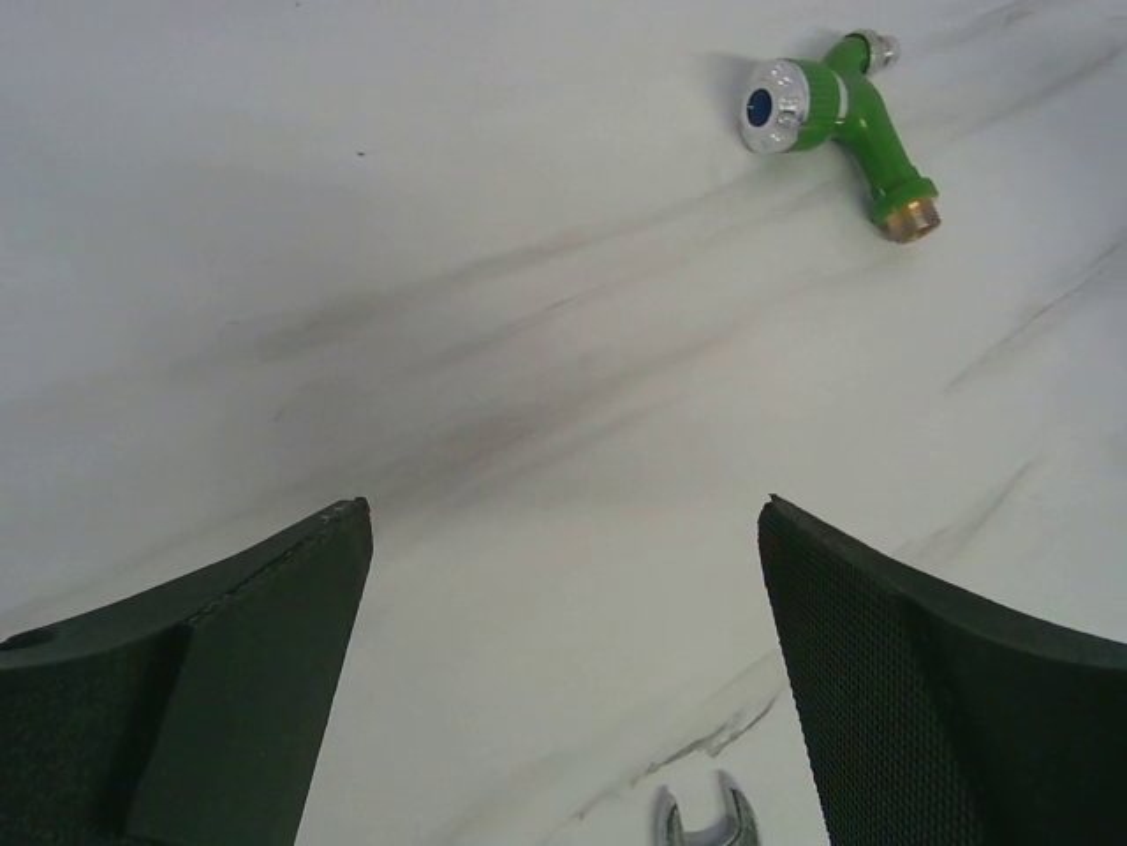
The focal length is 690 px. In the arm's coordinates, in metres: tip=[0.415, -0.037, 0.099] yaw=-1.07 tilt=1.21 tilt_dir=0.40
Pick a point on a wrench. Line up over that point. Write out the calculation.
Wrench: pixel (671, 818)
Spot straight below the gripper: (473, 559)
Offset right in the image ≈ 0.068 m
Offset up in the image ≈ -0.082 m
Image right, in the arm's axes = (cos(yaw), sin(yaw)) = (cos(-1.07), sin(-1.07)) = (0.480, -0.877)
Image up, in the arm's axes = (-sin(yaw), cos(yaw)) = (0.877, 0.480)
Move = offset right × image right + offset up × image up = 0.068 × (0.480, -0.877) + (-0.082) × (0.877, 0.480) = (-0.039, -0.099) m
Target = tip + move = (0.415, -0.037) + (-0.039, -0.099) = (0.376, -0.136) m
Length of the move = √((-0.039)² + (-0.099)²) = 0.106 m
Lined up to begin with (within 0.02 m)? 0.106 ≥ 0.02, so no
